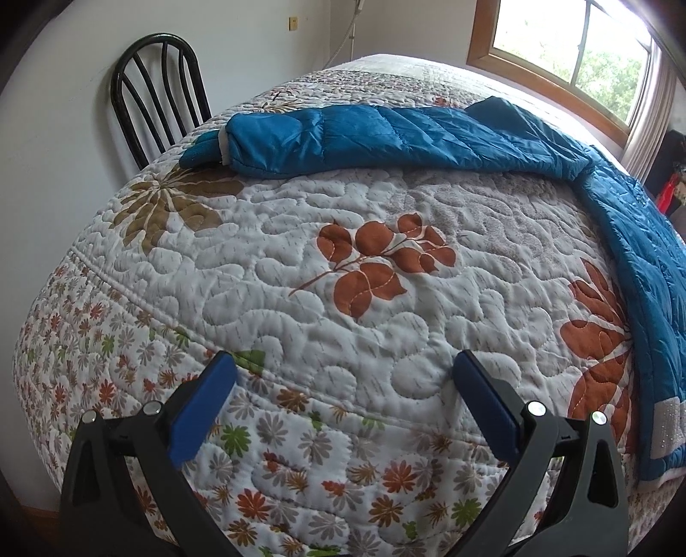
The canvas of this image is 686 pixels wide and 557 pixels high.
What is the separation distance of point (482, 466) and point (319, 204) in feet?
0.57

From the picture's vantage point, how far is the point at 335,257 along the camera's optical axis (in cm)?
14.3

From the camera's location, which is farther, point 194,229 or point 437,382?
point 194,229

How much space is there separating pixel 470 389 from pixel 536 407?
31 millimetres

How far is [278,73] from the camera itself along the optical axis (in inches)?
41.57

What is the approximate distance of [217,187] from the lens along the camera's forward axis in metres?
0.19

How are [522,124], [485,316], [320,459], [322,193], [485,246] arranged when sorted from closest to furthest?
[320,459] < [485,316] < [485,246] < [322,193] < [522,124]

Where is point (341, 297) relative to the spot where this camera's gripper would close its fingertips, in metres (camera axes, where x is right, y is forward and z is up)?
(-0.002, -0.002, 0.027)

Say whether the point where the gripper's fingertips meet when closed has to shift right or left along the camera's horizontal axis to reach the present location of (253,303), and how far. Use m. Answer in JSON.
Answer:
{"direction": "left", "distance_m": 0.045}

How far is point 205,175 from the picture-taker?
0.651 feet

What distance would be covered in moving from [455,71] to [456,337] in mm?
1061

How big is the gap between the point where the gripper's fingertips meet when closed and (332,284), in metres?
0.03

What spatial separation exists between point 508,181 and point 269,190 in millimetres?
210

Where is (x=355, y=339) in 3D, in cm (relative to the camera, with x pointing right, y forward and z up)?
(0.5, 11.6, -2.6)

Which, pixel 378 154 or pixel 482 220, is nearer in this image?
pixel 482 220

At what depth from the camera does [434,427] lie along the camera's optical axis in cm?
9.2

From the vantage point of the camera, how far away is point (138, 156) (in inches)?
21.15

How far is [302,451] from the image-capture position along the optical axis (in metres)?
0.09

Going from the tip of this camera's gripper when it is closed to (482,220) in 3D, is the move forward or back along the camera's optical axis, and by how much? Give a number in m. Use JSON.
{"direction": "forward", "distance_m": 0.032}

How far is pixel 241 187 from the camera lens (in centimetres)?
18.6

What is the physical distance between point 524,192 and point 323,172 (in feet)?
0.60

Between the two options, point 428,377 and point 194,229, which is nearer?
point 428,377

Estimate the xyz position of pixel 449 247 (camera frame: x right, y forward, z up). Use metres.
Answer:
(0.062, 0.147, 0.020)

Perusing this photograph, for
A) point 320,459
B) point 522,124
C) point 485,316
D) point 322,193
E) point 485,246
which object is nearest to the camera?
point 320,459

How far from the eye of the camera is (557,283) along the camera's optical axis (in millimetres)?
132

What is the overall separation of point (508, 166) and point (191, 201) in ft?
0.90

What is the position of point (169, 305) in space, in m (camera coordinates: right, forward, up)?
(-0.099, 0.124, -0.013)
